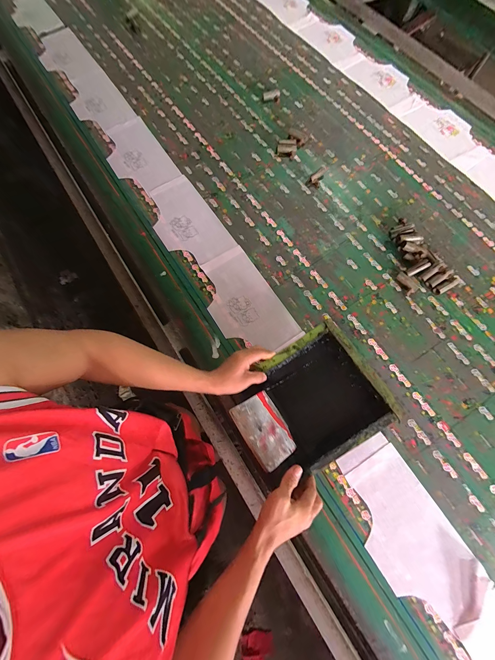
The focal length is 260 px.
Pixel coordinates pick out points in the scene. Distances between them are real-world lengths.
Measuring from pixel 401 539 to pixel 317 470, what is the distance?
23.2 centimetres

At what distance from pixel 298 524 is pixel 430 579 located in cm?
32.7

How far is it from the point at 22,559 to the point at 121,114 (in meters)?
1.139

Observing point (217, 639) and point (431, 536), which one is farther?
point (431, 536)

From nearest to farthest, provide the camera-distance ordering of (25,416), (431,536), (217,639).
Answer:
(25,416)
(217,639)
(431,536)

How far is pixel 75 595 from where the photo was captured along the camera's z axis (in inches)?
8.00

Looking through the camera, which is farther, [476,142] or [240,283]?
[476,142]

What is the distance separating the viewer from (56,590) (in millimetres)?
193

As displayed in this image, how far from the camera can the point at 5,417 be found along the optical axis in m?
0.216

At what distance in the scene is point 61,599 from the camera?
193mm

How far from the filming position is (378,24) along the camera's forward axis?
1090mm

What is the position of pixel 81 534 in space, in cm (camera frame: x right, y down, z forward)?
(-14.8, 18.1, 23.3)

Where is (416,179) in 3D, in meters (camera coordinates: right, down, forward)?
(0.514, -0.457, 0.799)

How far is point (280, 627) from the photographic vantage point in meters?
1.093

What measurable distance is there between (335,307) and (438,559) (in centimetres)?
54.5

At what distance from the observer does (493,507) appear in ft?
1.756

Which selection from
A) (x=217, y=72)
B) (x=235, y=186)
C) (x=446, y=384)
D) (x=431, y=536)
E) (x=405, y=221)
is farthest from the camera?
(x=217, y=72)

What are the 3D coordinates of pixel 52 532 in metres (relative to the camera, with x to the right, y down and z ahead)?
(-0.153, 0.159, 0.207)

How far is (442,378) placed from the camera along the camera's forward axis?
0.613 metres

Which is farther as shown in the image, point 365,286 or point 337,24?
point 337,24

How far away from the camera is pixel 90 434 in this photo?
285 mm

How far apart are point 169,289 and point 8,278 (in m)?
0.961

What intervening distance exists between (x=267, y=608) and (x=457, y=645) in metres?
0.922
